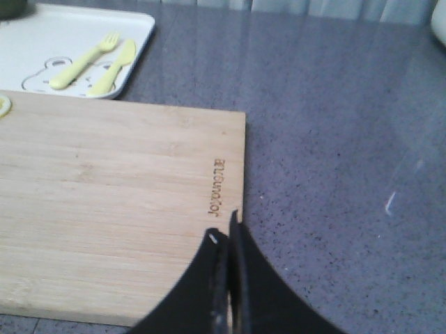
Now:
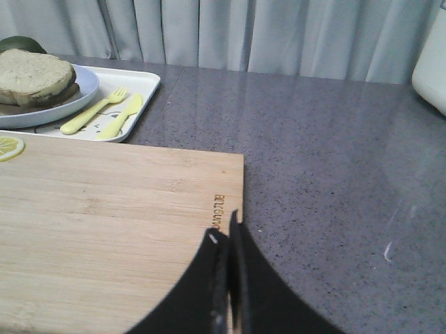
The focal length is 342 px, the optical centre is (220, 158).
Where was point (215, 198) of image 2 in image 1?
[215, 163]
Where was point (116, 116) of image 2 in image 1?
[108, 67]
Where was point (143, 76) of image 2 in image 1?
[137, 18]
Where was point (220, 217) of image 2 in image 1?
[220, 184]
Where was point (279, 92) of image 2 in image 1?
[285, 37]
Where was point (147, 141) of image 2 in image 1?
[142, 97]
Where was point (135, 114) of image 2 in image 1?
[129, 64]
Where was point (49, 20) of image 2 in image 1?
out of view
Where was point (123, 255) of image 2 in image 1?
[120, 227]
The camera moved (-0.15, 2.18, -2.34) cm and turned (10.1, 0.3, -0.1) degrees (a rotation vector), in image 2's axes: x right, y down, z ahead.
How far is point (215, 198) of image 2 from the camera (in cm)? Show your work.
In image 1: (215, 163)
Lens distortion: small
With the camera's turn undone = (215, 163) rotated by (-10.1, -0.3, 0.1) degrees = (213, 224)
Disparity in y = 224 − 198 = 26 px
Pixels from centre = 224 − 158 = 66 px
Depth = (focal length × move down − pixels from centre × move ahead) / disparity = (342 × 2.18 − 66 × (-2.34)) / 26 = (745.56 − (-154.44)) / 26 = 900 / 26 = 34.6 cm
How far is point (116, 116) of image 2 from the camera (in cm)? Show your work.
In image 1: (108, 67)
Lens distortion: small
With the camera's turn undone = (108, 67) rotated by (-10.1, -0.3, 0.1) degrees = (110, 129)
Disparity in y = 129 − 116 = 13 px
Pixels from centre = 129 − 158 = -29 px
Depth = (focal length × move down − pixels from centre × move ahead) / disparity = (342 × 2.18 − (-29) × (-2.34)) / 13 = (745.56 − 67.86) / 13 = 677.7 / 13 = 52.1 cm
